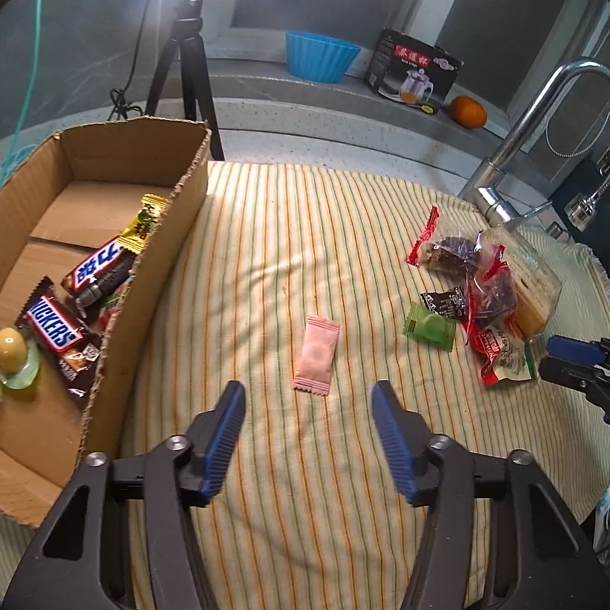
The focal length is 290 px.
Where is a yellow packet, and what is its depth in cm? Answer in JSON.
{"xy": [133, 238], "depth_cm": 15.3}
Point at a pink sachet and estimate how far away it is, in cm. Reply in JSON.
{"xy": [313, 373], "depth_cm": 17.1}
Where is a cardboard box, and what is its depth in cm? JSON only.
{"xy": [78, 189], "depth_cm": 18.7}
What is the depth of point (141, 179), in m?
0.202
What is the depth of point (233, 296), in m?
0.181
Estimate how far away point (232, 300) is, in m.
0.180
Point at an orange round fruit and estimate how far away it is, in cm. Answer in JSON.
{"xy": [467, 110], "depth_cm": 35.7}
